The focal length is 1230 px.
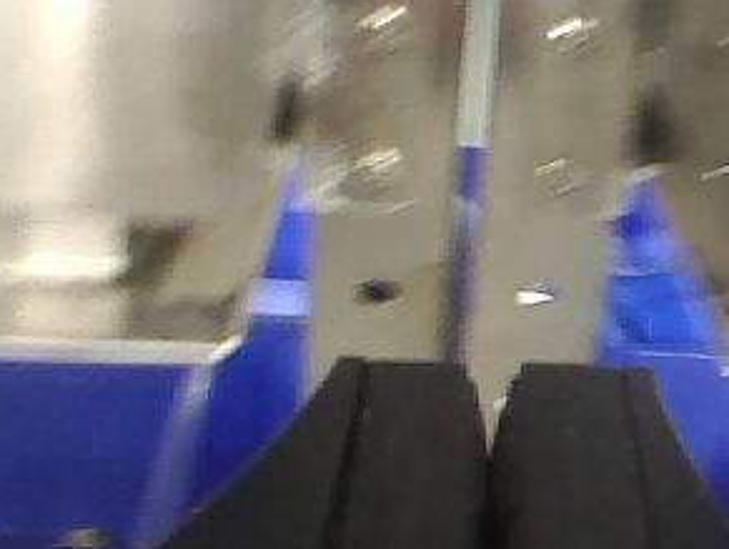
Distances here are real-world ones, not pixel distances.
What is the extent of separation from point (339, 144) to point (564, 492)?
26.2 cm

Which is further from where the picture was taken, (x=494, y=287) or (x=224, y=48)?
(x=494, y=287)

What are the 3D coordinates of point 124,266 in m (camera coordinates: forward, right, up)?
(0.276, -0.052, 0.002)

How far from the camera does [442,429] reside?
10.3cm

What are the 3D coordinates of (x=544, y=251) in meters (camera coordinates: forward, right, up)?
(0.411, 0.060, 0.007)

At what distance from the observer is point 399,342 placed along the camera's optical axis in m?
0.413

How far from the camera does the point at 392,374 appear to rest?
0.112m

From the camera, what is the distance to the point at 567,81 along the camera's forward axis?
367mm

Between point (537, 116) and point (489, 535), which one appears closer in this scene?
point (489, 535)

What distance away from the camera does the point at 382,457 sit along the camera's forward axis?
0.322 ft

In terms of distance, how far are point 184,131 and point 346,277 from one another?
0.467ft

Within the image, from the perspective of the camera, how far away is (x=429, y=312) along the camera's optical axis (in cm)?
41.4

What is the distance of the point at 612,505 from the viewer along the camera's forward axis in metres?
0.091

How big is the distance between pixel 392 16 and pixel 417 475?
0.244 metres

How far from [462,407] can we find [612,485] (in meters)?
0.017

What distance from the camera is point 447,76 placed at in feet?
1.113

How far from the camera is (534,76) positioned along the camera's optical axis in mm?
358

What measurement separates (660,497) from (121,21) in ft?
0.541

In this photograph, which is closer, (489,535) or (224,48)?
(489,535)

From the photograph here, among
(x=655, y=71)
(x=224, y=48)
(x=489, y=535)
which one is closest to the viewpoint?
(x=489, y=535)

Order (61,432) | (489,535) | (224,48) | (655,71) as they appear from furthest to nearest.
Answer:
1. (61,432)
2. (655,71)
3. (224,48)
4. (489,535)

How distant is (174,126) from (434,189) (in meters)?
0.136

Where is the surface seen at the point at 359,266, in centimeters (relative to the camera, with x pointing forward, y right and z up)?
(38.1, -0.2, 0.2)
